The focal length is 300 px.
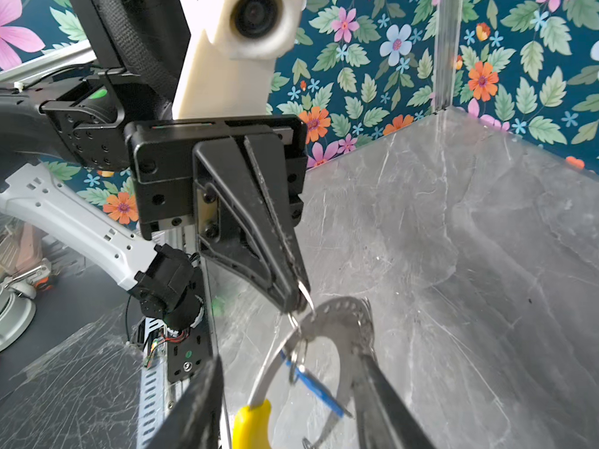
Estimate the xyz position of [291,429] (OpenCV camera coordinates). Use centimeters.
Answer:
(-1.1, 24.2, 40.2)

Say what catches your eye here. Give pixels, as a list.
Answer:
- keyring (340, 311)
- yellow sleeve (255, 437)
- blue-tagged key (311, 387)

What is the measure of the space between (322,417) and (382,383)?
0.378 meters

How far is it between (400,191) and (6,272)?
928 millimetres

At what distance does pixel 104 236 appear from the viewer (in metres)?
0.396

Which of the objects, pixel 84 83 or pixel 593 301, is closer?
pixel 84 83

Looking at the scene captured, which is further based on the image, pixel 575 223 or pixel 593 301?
pixel 575 223

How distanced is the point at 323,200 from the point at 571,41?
0.510m

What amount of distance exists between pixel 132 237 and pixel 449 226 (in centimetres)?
52.4

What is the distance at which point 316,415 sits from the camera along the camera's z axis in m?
0.406

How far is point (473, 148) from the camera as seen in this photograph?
0.670 m

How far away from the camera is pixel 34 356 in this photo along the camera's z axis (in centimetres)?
55.9

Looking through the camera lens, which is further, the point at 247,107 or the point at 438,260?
the point at 438,260

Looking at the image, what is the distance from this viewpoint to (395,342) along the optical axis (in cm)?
44.3

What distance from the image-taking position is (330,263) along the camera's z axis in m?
0.556

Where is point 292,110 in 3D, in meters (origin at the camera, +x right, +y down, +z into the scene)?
(-0.016, -0.271, 0.730)

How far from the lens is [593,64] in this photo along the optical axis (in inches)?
19.86

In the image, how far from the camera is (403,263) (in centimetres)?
52.2
